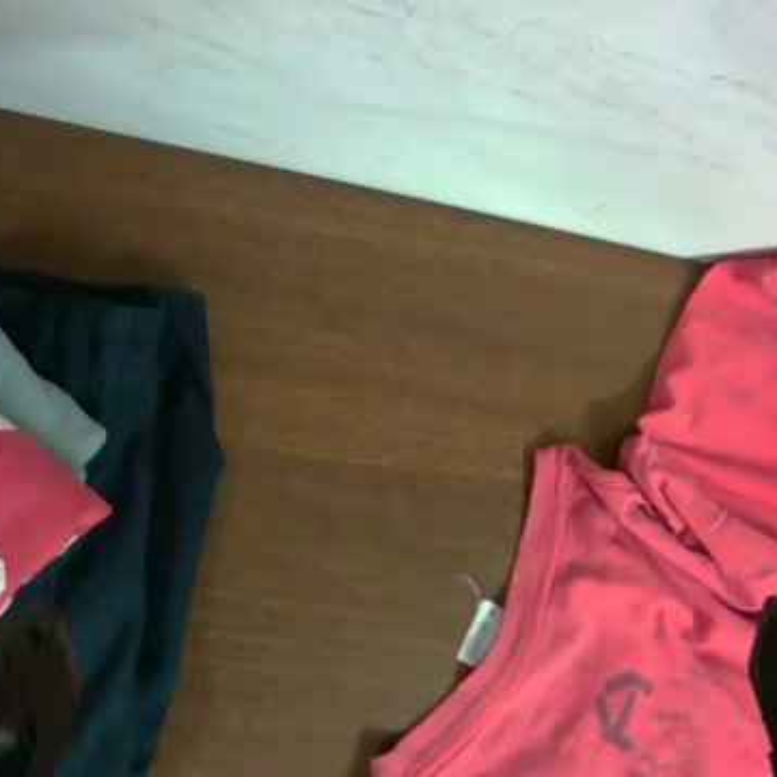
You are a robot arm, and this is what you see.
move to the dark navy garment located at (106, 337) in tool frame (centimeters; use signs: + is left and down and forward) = 12.8, 3.4, 19.5
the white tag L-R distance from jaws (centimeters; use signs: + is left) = -3.3
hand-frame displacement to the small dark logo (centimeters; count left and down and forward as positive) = -10.1, 22.9, 18.0
